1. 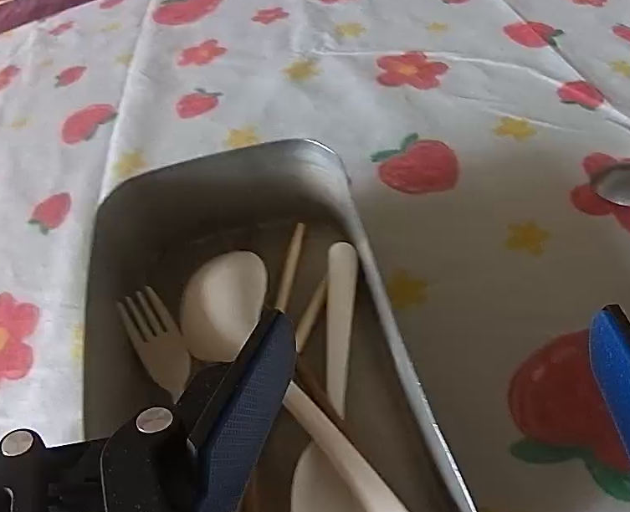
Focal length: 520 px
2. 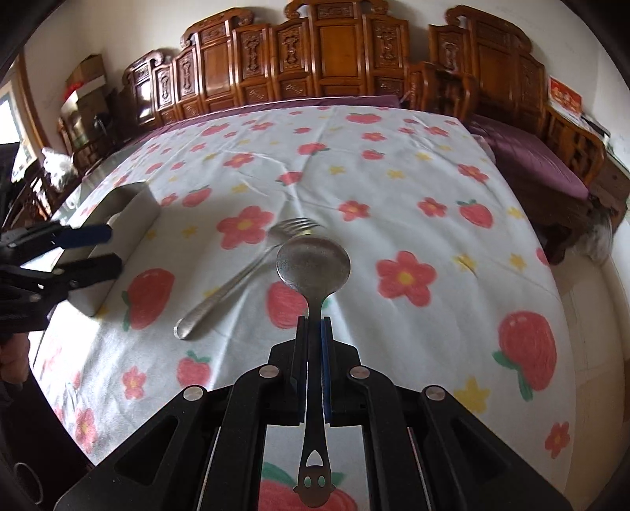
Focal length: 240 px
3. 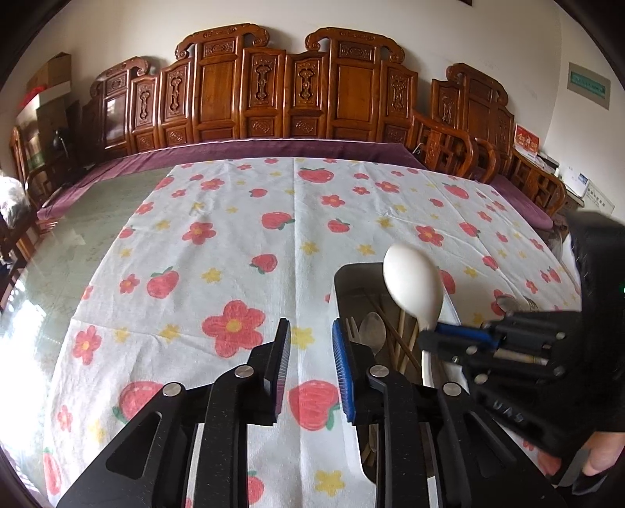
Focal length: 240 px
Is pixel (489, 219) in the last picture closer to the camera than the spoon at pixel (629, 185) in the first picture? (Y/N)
N
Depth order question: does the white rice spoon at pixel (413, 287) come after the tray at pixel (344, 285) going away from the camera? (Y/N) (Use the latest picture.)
N
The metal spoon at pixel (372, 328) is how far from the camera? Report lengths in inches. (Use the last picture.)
9.7 inches
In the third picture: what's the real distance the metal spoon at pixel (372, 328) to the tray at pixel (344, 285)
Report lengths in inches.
2.2 inches
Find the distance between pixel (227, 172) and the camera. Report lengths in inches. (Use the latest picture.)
19.7 inches
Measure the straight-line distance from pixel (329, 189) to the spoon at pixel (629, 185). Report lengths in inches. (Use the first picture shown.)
7.0 inches
